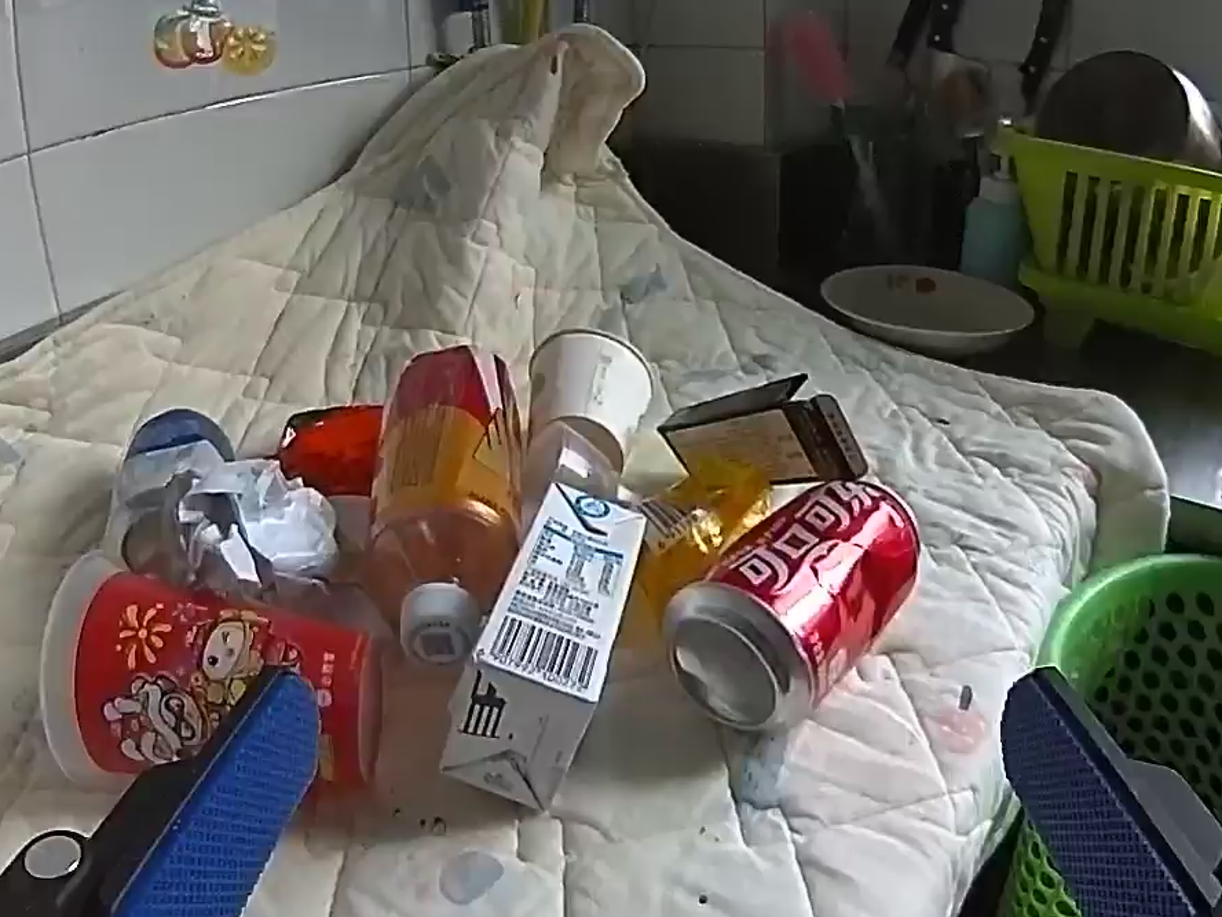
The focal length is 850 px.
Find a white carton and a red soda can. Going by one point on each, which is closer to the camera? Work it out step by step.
White carton: pixel (534, 680), depth ~ 24.7 cm
Red soda can: pixel (787, 613), depth ~ 28.1 cm
Compare the depths: 24.7 < 28.1
Closer: white carton
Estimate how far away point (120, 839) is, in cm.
6.8
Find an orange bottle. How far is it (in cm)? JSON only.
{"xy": [450, 445], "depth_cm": 35.6}
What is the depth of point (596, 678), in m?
0.256
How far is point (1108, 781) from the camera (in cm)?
8.0
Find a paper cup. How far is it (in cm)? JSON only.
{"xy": [145, 668], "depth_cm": 24.0}
